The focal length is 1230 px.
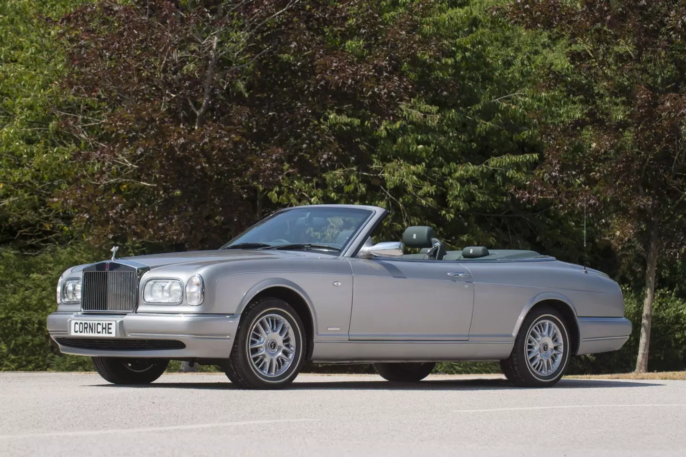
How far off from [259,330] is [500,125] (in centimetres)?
1674

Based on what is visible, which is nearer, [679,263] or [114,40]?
[114,40]

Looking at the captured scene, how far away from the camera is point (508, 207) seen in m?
27.1

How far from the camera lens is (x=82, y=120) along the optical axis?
2203 centimetres

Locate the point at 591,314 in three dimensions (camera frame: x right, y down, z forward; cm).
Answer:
(253, 88, 1252)

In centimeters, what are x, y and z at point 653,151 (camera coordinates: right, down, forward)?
(525, -130, 2075)

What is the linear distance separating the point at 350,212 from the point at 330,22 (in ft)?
27.8

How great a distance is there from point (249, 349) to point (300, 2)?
10034mm

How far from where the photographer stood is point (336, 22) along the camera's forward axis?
19.3 m

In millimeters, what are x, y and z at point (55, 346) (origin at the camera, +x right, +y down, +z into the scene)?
(-4876, 2011, 20844)

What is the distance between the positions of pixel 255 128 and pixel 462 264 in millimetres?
8070

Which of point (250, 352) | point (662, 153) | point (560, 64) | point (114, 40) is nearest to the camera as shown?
point (250, 352)

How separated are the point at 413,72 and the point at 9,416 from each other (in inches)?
617

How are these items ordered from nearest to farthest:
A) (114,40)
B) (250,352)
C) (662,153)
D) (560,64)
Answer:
(250,352) < (114,40) < (662,153) < (560,64)

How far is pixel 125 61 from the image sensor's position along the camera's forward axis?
18.0 metres

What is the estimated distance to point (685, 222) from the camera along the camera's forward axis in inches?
868

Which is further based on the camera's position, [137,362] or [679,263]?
[679,263]

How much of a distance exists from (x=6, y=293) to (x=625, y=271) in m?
13.2

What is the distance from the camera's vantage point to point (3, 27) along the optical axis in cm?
2386

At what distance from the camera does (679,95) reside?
20.2m

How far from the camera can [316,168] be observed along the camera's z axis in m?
19.2

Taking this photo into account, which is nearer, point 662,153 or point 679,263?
point 662,153

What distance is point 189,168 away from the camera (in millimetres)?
17484
